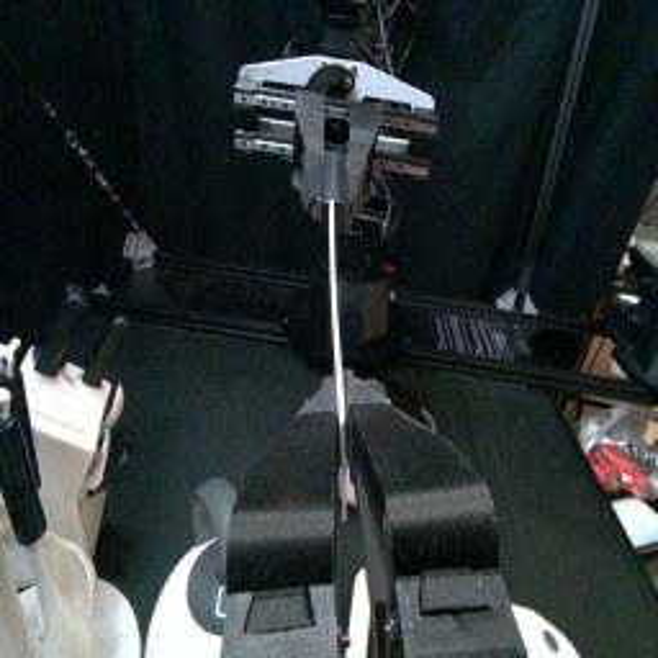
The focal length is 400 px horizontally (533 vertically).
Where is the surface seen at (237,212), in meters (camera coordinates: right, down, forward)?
(-0.197, -0.192, 0.857)

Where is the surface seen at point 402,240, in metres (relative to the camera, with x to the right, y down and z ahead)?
(0.151, -0.145, 0.847)

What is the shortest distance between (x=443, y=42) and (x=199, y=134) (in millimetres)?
488

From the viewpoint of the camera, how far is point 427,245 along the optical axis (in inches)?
33.37

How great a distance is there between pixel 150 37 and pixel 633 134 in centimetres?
92.3

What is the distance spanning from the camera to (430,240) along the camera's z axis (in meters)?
0.844

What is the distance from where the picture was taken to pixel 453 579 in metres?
0.070

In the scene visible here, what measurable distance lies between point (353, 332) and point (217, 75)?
0.494 meters

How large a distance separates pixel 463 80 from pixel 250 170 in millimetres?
433

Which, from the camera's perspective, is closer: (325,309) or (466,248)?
(325,309)

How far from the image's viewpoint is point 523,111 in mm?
753

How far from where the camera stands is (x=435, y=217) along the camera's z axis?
0.827 meters

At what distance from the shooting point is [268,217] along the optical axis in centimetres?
85.3

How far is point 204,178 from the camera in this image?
838mm

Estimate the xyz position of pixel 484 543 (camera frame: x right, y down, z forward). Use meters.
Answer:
(0.027, 0.028, 0.071)

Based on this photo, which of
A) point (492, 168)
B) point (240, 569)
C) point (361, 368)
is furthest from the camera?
point (492, 168)

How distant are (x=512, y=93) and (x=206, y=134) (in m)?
0.594

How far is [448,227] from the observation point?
0.832 meters

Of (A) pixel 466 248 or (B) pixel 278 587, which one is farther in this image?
(A) pixel 466 248

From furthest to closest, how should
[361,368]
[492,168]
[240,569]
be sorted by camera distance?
1. [492,168]
2. [361,368]
3. [240,569]

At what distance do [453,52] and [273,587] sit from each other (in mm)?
819

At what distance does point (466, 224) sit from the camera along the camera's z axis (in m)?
0.828
